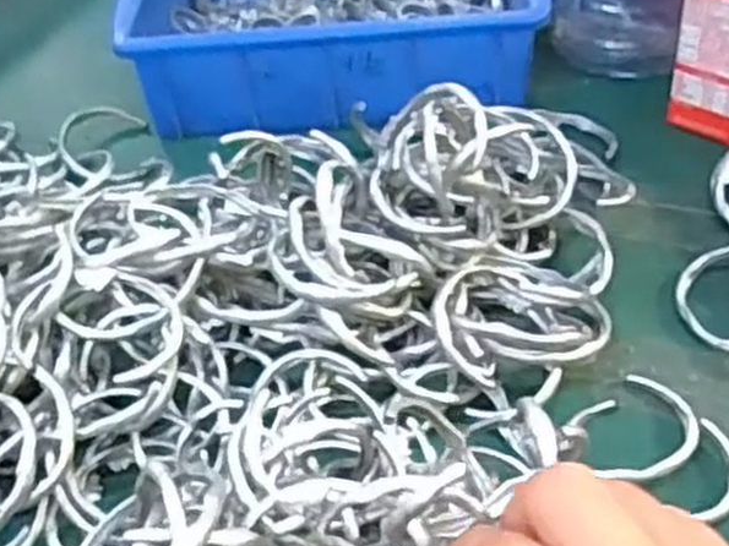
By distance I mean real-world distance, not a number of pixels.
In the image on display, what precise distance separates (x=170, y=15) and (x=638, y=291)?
13.19 inches

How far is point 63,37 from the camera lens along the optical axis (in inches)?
27.19

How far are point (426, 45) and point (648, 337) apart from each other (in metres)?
0.194

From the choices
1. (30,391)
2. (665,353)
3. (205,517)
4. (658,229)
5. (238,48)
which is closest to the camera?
(205,517)

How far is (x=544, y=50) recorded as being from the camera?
0.575 meters

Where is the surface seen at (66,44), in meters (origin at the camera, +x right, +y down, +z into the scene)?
(-0.223, -0.171, 0.685)

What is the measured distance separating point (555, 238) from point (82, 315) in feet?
0.741

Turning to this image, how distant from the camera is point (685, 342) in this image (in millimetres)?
417

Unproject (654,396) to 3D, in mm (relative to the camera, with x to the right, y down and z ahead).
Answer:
(121, 51, 397)

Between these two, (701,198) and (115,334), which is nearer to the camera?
(115,334)

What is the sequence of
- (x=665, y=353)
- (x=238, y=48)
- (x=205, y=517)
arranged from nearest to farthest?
(x=205, y=517) → (x=665, y=353) → (x=238, y=48)

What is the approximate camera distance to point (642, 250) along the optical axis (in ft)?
1.486

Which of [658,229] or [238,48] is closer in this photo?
[658,229]

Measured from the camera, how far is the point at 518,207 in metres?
0.444

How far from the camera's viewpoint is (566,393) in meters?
0.400

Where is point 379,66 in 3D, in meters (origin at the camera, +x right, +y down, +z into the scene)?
(0.008, -0.114, 0.512)

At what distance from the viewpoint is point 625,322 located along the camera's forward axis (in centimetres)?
42.7

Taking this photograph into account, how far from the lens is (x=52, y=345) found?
1.259ft

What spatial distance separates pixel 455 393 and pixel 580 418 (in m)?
0.051

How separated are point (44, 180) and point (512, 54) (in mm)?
266

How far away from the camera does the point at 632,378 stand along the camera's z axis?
40.6cm

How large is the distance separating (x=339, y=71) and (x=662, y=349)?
228 mm

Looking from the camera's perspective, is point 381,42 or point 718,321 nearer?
point 718,321
